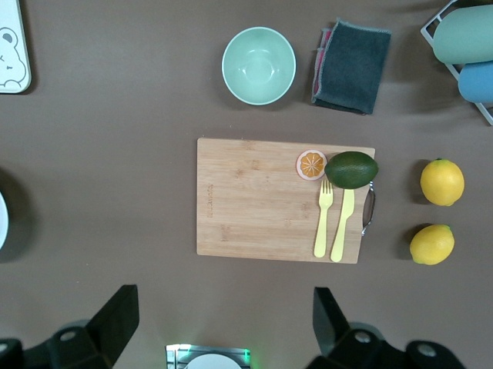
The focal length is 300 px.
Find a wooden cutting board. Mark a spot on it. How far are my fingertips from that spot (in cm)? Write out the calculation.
Where the fingertips would meet: pixel (228, 294), depth: about 16.4 cm
Wooden cutting board: pixel (262, 200), depth: about 57.6 cm
Forward = object depth - fingertip depth = 57.6 - 16.4 = 41.2 cm
Right of the fingertips: about 3.7 cm
Down from the fingertips: about -3.2 cm
Total distance = sqrt(forward^2 + right^2 + down^2) = sqrt(41.2^2 + 3.7^2 + (-3.2)^2) = 41.5 cm
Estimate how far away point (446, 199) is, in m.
0.525
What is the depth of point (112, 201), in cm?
60.1
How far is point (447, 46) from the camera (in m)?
0.444
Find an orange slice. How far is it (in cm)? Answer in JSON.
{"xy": [311, 165], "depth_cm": 55.1}
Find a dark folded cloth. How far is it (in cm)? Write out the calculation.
Position in the image: (350, 67)
Opposite edges: (315, 59), (381, 74)
Apparent span = sqrt((381 - 315)^2 + (74 - 59)^2) = 68 px
Real span: about 11.7 cm
Depth = focal length * real span / apparent span = 300 * 11.7 / 68 = 51.6 cm
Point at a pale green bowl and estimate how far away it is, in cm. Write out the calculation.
Position in the image: (259, 65)
Opposite edges: (258, 27), (258, 104)
Apparent span = 104 - 27 = 77 px
Real span: about 12.0 cm
Depth = focal length * real span / apparent span = 300 * 12.0 / 77 = 46.8 cm
